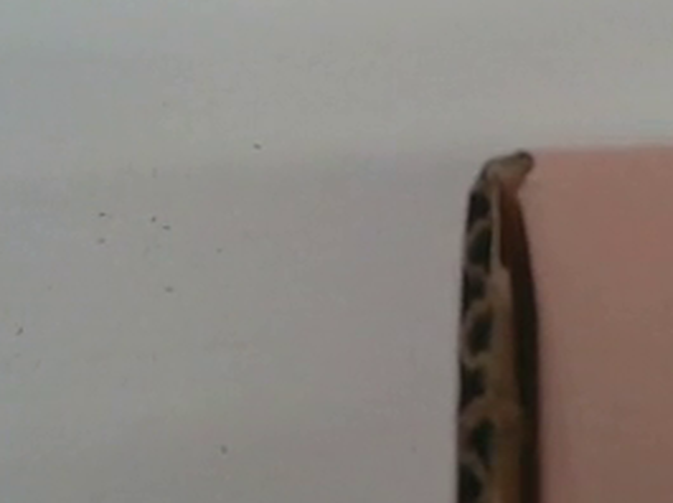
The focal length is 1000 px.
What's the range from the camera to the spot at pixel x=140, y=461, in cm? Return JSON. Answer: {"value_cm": 17.6}
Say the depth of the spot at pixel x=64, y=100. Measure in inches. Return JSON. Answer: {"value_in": 8.7}
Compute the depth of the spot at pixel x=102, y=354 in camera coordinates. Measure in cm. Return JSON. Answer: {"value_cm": 18.7}
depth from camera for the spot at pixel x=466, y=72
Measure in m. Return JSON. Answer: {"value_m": 0.230}
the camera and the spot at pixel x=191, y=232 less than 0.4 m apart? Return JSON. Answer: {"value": true}
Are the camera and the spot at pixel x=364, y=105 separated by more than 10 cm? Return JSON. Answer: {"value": true}
